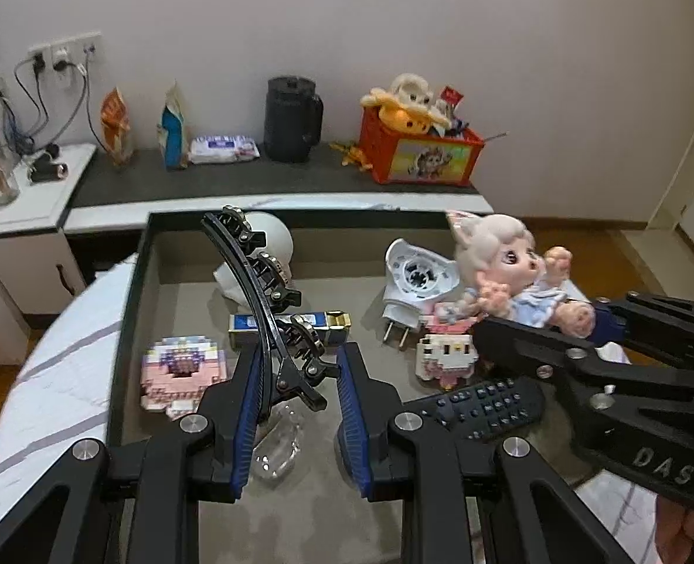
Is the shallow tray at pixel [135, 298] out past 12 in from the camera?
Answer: no
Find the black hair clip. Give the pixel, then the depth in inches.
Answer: [260, 298], 5.1 in
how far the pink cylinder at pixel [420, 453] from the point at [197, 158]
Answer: No pink cylinder in view, so I can't say.
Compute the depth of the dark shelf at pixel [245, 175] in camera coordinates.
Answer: I'd say 35.8 in.
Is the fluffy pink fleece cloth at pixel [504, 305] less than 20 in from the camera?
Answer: This image doesn't seem to have a fluffy pink fleece cloth in it.
